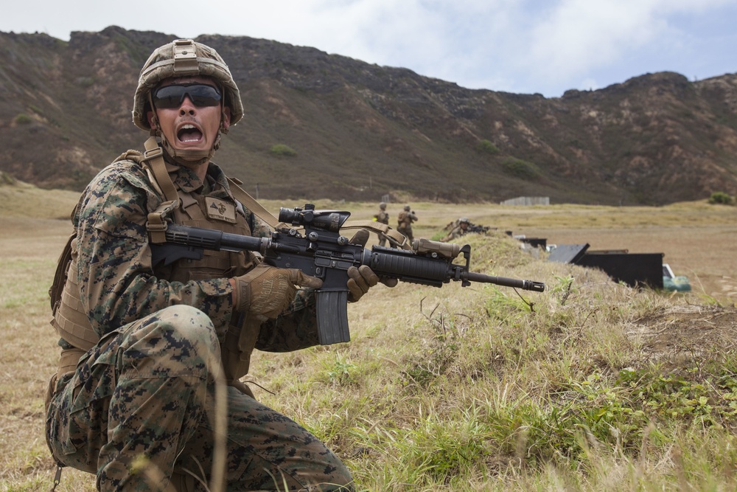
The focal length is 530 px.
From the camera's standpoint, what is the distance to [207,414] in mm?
2525

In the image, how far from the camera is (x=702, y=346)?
3055mm

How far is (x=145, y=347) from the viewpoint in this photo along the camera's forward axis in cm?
205

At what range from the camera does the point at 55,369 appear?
5680 mm

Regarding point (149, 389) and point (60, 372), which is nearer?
point (149, 389)

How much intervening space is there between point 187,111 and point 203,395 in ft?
5.17

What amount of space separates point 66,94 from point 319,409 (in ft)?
257

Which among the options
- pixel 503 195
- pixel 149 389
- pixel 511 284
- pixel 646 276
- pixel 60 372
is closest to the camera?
pixel 149 389

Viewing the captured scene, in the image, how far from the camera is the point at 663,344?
322cm

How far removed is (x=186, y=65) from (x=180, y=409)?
1.83 meters

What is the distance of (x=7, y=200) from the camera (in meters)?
33.2

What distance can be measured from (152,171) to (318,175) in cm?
5771

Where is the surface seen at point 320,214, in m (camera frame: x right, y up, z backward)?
(-0.27, 0.18, -2.96)

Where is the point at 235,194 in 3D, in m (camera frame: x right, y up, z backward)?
(-0.83, 0.32, -3.27)

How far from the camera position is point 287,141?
71500mm

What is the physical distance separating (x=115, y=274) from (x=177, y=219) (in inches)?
20.7

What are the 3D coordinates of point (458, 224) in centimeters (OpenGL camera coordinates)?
(222, 53, -1298)

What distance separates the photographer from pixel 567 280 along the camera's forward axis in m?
4.17

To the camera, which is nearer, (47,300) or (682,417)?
(682,417)

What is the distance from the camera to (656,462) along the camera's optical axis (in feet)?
7.36

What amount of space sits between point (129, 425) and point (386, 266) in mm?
1533

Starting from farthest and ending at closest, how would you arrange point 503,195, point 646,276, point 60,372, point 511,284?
point 503,195
point 646,276
point 511,284
point 60,372

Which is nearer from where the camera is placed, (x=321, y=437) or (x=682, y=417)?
(x=682, y=417)
